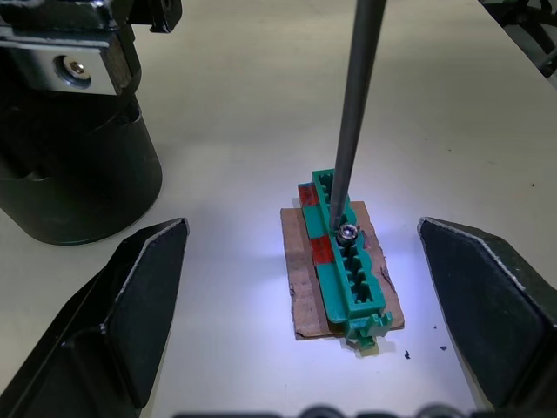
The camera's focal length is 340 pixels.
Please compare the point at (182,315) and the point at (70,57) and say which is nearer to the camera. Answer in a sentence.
Of the point at (182,315) and the point at (70,57), the camera is closer to the point at (70,57).
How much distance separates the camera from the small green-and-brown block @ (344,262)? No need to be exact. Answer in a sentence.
Seen from the camera, the small green-and-brown block @ (344,262) lies at a depth of 9 cm.
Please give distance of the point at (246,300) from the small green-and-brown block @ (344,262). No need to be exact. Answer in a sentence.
In the real scene, the point at (246,300) and the small green-and-brown block @ (344,262) are separated by 3 cm, point to point.
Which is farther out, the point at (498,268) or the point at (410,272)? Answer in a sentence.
In terms of distance to the camera, between the point at (498,268) and the point at (410,272) the larger belongs to the point at (410,272).
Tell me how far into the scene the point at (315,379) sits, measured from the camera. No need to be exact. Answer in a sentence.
The z-distance from the camera to the point at (315,379) is 8 cm.
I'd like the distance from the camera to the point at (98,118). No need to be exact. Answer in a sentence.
In camera coordinates, the point at (98,118) has a depth of 8 cm.
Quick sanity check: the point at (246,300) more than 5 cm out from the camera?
Yes
